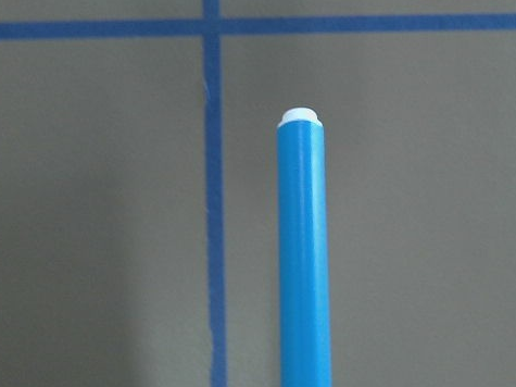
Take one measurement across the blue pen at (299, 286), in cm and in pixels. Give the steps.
Physical size ≈ 1.3 cm
Endpoints: (280, 287), (327, 286)
Apparent size = √((327 − 280)² + (287 − 286)²) = 47 px
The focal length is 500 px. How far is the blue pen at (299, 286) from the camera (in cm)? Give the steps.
Distance from the camera = focal length × physical size ÷ apparent size = 500 × 1.3 ÷ 47 = 13.8 cm
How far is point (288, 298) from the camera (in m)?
0.140
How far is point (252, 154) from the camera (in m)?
0.297
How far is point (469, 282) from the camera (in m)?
0.319
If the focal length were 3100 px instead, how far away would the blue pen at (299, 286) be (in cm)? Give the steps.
Distance from the camera = focal length × physical size ÷ apparent size = 3100 × 1.3 ÷ 47 = 85.7 cm
